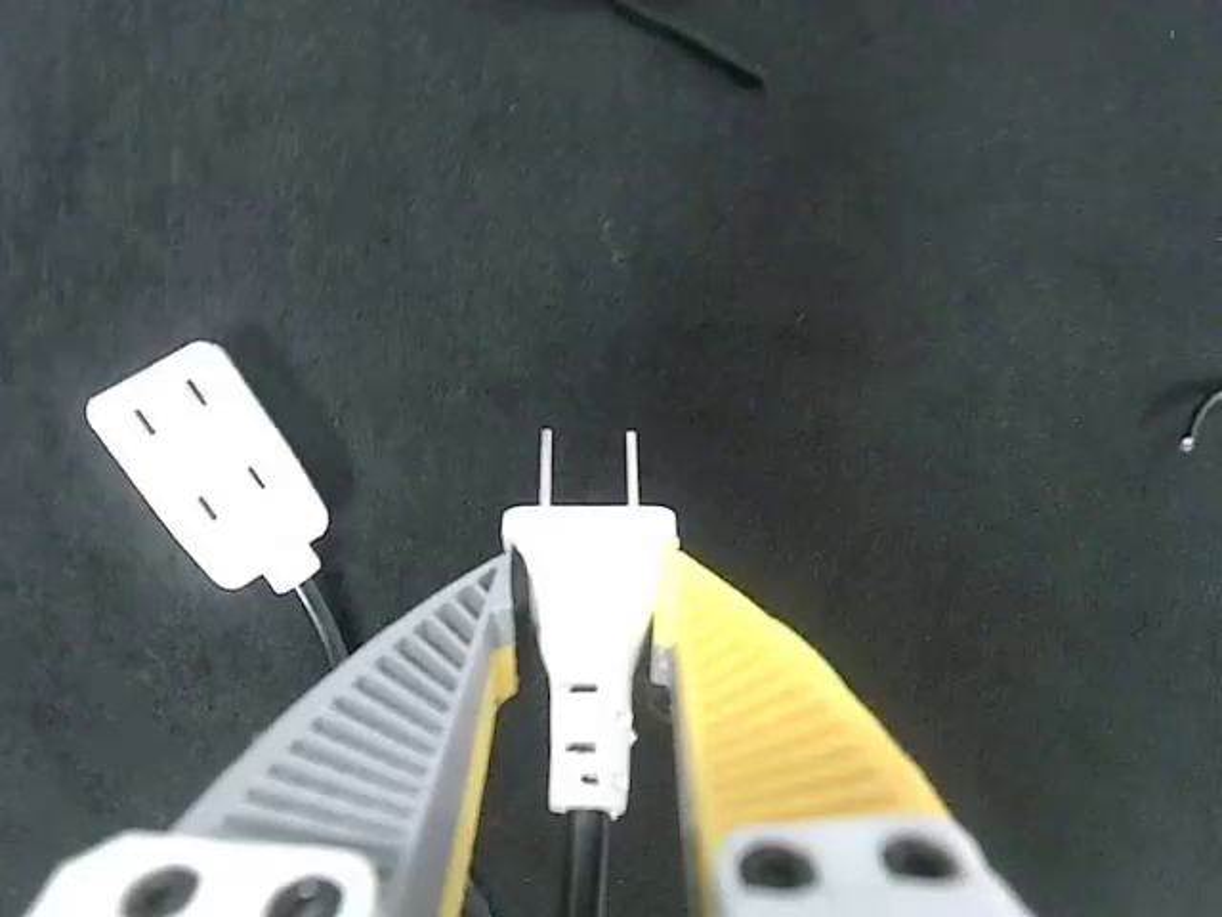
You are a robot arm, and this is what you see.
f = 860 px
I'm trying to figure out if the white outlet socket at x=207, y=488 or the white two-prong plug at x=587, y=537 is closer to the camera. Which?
the white two-prong plug
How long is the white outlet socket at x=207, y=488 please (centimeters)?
5.8 centimeters
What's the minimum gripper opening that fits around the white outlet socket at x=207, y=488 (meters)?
0.031 meters
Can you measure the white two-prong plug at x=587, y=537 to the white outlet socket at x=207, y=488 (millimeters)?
105 millimeters
